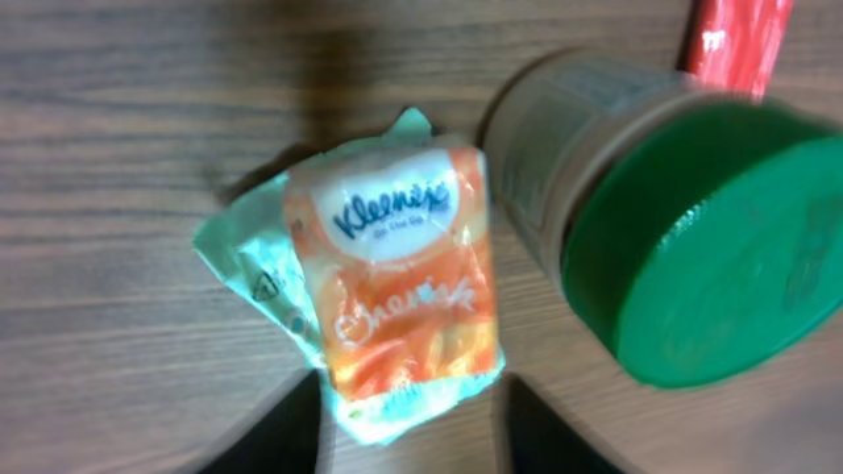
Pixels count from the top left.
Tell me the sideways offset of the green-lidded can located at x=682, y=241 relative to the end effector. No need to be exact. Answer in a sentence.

The left/right gap between the gripper fingers and the green-lidded can located at x=682, y=241 measures 5 centimetres right.

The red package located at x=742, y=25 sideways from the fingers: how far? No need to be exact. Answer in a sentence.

Lining my fingers up with the red package located at x=742, y=25 takes a sideways move of 10 centimetres right.

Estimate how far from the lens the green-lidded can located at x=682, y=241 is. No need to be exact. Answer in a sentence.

In this image, the depth of the green-lidded can located at x=682, y=241 is roughly 8 centimetres.

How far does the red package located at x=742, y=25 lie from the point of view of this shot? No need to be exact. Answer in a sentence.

The distance between the lens and the red package located at x=742, y=25 is 14 centimetres.

